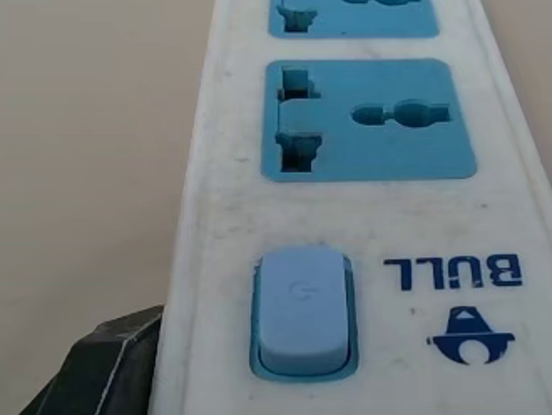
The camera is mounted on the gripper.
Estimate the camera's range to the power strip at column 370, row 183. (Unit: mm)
Roughly 96 millimeters.
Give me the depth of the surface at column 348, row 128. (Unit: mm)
Roughly 107 millimeters.
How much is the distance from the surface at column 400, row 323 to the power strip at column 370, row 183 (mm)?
Roughly 26 millimeters.
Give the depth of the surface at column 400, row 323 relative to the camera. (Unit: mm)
Roughly 78 millimeters.
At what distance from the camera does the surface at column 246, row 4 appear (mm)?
Roughly 139 millimeters.
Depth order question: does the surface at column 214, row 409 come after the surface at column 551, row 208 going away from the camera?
Nope.
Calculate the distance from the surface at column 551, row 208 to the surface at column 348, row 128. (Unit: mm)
Roughly 34 millimeters.
